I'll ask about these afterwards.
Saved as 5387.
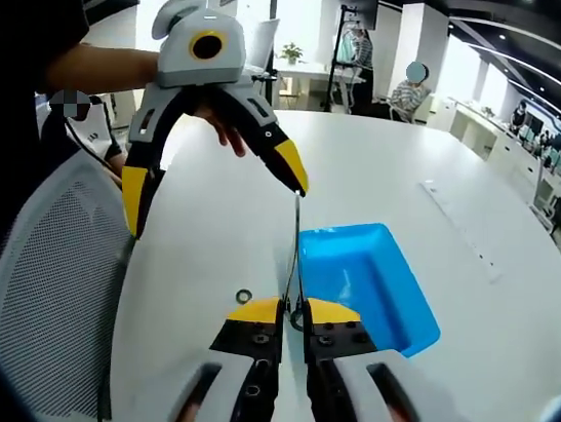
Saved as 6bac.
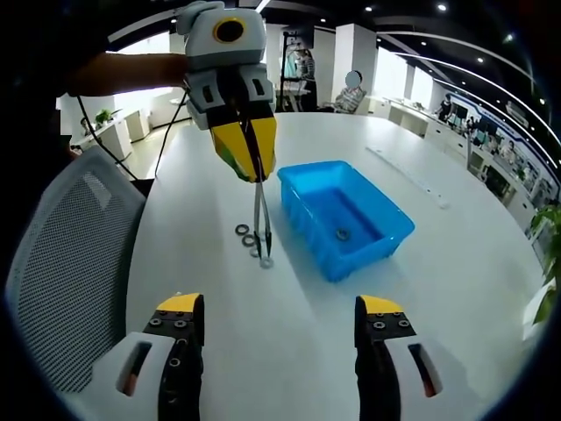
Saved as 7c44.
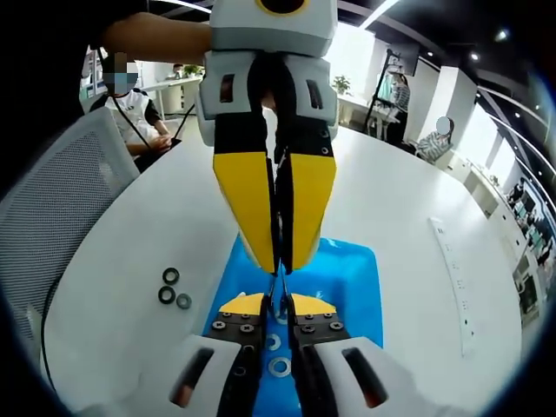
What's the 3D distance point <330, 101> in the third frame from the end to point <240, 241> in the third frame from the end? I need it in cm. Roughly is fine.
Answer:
Taking depth into account, point <330, 101> in the third frame from the end and point <240, 241> in the third frame from the end are 229 cm apart.
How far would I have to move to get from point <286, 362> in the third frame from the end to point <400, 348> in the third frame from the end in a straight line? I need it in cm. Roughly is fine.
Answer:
The 3D distance between point <286, 362> in the third frame from the end and point <400, 348> in the third frame from the end comes to 13 cm.
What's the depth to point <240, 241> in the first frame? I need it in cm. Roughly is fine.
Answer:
From where the picture was taken, point <240, 241> in the first frame is about 30 cm away.
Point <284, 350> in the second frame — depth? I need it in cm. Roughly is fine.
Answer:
Seen from the camera, point <284, 350> in the second frame lies at a depth of 13 cm.
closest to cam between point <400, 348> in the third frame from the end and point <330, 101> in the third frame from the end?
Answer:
Of point <330, 101> in the third frame from the end and point <400, 348> in the third frame from the end, the one nearer the lens is point <400, 348> in the third frame from the end.
